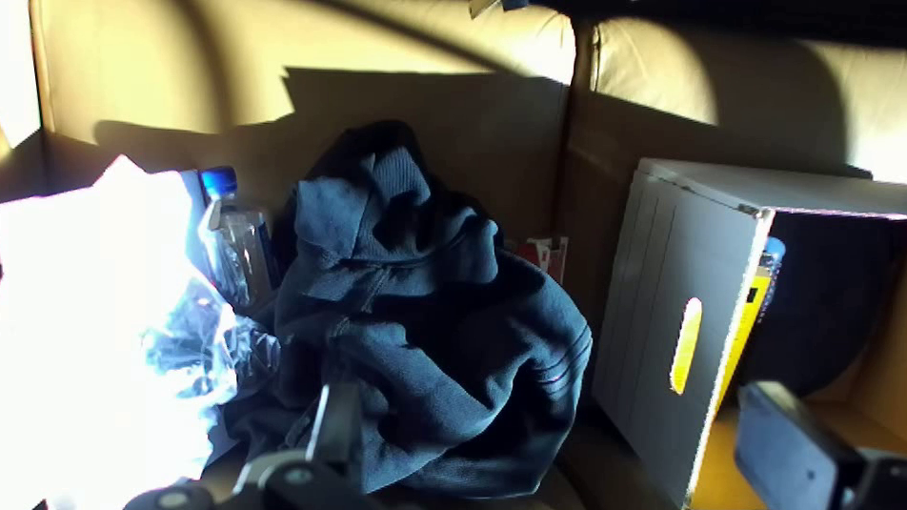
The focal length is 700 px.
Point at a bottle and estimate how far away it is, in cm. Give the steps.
Position in the image: (235, 227)
Opposite edges: (224, 167), (247, 311)
Size in pixels = √((247 − 224)² + (311 − 167)²) = 146 px
Physical size ≈ 14.7 cm
Depth = focal length × physical size / size in pixels = 700 × 14.7 / 146 = 70.5 cm
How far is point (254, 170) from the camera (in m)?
0.75
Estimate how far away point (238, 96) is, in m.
0.73
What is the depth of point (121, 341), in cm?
63.1
